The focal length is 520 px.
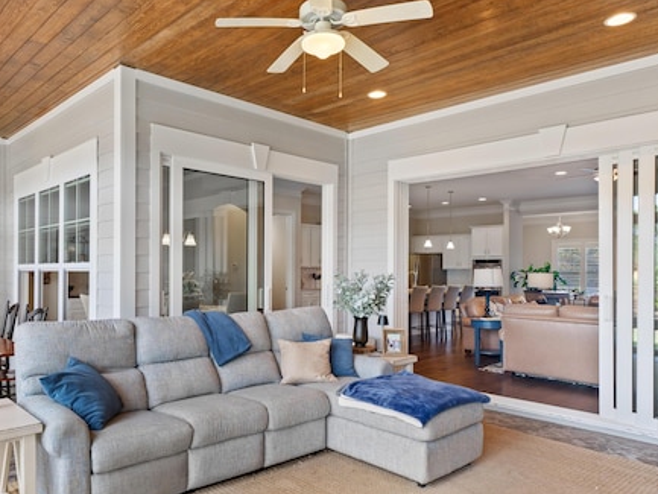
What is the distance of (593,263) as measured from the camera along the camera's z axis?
11344 mm

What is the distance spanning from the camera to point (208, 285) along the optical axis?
490 centimetres

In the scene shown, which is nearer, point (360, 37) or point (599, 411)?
point (360, 37)

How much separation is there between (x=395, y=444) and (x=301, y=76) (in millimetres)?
3060

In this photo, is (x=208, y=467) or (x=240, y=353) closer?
(x=208, y=467)

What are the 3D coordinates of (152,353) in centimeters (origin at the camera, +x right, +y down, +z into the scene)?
(-119, 72, 341)

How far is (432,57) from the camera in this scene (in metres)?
4.22

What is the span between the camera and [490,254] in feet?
38.2

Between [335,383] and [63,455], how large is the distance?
1977 mm

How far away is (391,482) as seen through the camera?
10.4 feet

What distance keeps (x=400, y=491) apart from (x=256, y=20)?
2.76 m

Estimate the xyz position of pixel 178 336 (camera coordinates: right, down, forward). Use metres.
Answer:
(-1.07, 0.64, 3.61)

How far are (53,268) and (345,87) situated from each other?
3471 mm

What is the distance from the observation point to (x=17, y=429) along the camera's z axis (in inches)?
92.0

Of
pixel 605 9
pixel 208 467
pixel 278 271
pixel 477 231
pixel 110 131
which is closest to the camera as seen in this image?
pixel 208 467

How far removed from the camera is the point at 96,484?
2497mm

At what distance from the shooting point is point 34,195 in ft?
18.8

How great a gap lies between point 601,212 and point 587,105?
2.96 ft

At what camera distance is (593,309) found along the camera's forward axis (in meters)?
5.89

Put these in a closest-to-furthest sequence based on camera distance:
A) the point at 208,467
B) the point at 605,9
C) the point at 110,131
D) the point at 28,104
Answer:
the point at 208,467 → the point at 605,9 → the point at 110,131 → the point at 28,104

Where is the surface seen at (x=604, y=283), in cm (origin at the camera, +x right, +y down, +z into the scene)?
(230, 32, 456)

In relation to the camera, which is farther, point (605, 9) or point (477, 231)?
point (477, 231)

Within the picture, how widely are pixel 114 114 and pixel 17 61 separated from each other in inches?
32.8
